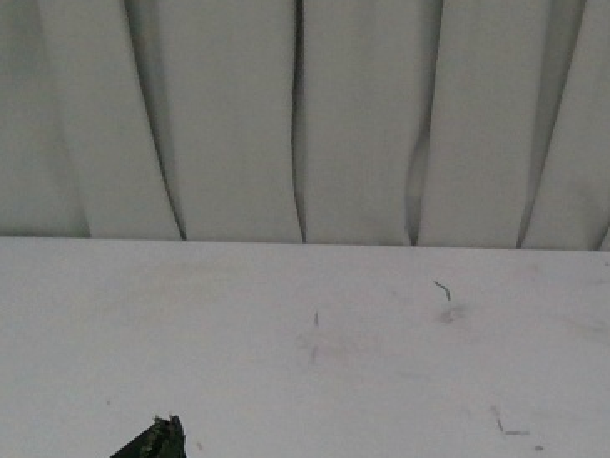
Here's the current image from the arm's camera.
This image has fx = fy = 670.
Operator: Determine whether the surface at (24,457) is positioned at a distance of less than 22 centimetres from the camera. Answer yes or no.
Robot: No
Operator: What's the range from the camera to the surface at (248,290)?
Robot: 62.3 centimetres
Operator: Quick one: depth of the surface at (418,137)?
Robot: 62.6 centimetres
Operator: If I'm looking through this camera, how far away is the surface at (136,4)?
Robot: 58.6 centimetres
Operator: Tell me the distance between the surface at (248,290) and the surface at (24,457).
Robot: 23.9 centimetres
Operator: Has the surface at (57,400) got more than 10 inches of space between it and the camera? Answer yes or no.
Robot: Yes
